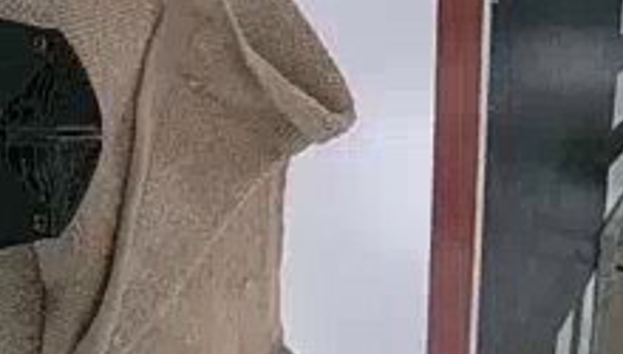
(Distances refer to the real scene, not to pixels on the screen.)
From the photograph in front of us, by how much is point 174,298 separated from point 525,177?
12.479 ft

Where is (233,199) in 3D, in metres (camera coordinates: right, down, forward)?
(-0.034, 0.010, 0.271)

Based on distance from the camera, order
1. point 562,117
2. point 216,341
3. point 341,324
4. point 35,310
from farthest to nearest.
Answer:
1. point 562,117
2. point 341,324
3. point 216,341
4. point 35,310

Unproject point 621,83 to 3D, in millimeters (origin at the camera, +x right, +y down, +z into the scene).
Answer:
(3109, -941, 6099)

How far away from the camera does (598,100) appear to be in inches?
210.65

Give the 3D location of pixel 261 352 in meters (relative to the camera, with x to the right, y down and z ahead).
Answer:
(-0.025, 0.088, 0.316)

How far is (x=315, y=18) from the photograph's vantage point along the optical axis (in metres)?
0.355

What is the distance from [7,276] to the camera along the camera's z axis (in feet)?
0.728

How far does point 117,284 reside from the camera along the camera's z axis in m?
0.235

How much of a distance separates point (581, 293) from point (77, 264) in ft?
19.995

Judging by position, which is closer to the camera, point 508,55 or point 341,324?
point 341,324

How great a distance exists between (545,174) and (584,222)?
1570 mm

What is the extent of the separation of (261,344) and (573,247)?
5.386 meters

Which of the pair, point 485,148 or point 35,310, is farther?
point 485,148

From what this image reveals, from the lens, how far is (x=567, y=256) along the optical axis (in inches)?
198.43

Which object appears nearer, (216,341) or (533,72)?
(216,341)

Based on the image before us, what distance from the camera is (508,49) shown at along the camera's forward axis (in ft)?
10.633

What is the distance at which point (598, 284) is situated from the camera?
618.0 cm

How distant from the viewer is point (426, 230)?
0.524 metres

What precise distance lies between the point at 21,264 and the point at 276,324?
5.51 inches

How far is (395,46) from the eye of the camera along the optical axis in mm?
436

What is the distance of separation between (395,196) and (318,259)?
0.336ft

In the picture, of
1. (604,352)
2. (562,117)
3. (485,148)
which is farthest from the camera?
(604,352)
